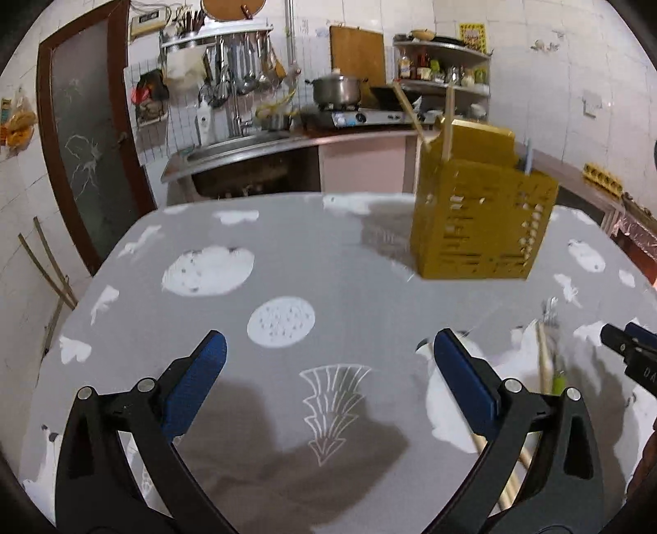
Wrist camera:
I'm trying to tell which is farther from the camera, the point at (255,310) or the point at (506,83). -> the point at (506,83)
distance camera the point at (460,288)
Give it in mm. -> 245 millimeters
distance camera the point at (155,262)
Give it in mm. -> 290 millimeters
